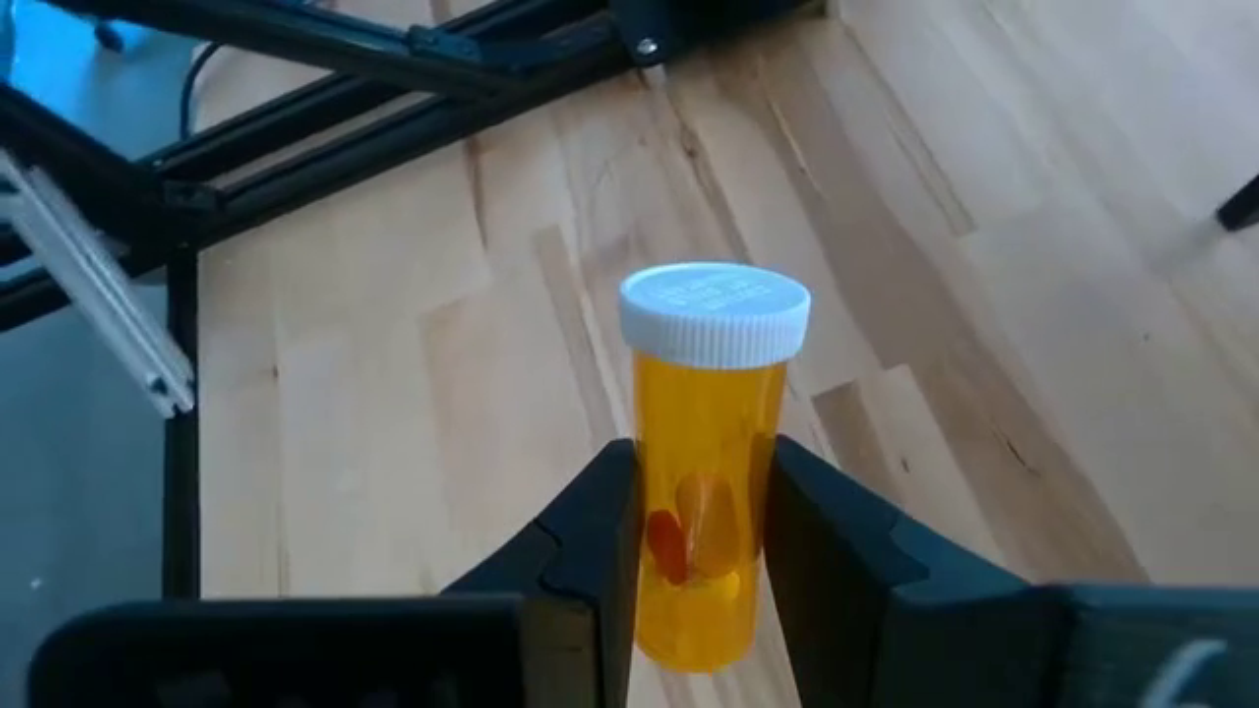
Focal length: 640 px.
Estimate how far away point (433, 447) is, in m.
0.32
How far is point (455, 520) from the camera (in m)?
0.30
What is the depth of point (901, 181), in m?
0.31
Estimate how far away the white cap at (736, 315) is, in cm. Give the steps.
Physical size ≈ 2.6 cm
Edges: (620, 315), (809, 315)
Apparent size = 809 − 620 = 189 px
Distance = focal length × physical size ÷ apparent size = 640 × 2.6 ÷ 189 = 8.8 cm
